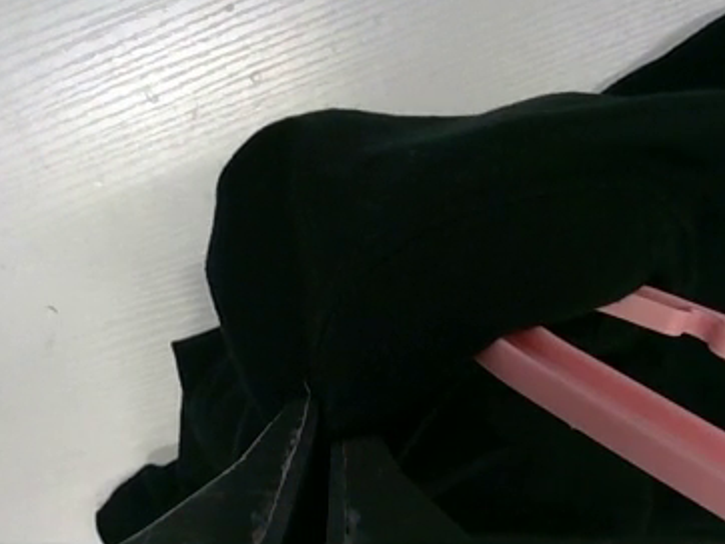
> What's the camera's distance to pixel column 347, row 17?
Roughly 328 mm from the viewpoint.
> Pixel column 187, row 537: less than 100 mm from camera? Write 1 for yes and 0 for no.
1
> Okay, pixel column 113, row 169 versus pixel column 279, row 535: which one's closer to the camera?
Pixel column 279, row 535, by the look of it.
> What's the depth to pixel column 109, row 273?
339 mm from the camera.
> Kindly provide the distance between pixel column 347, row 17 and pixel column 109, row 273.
Straight line: 148 mm.
